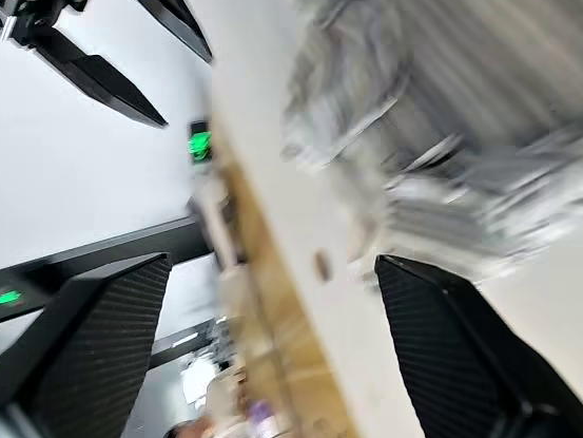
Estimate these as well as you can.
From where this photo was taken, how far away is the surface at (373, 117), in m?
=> 0.243 m
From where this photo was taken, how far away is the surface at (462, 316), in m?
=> 0.061 m
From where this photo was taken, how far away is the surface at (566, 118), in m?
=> 0.140 m
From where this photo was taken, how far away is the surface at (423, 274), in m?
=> 0.075 m
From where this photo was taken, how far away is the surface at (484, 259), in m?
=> 0.182 m
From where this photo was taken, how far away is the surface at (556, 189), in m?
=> 0.146 m
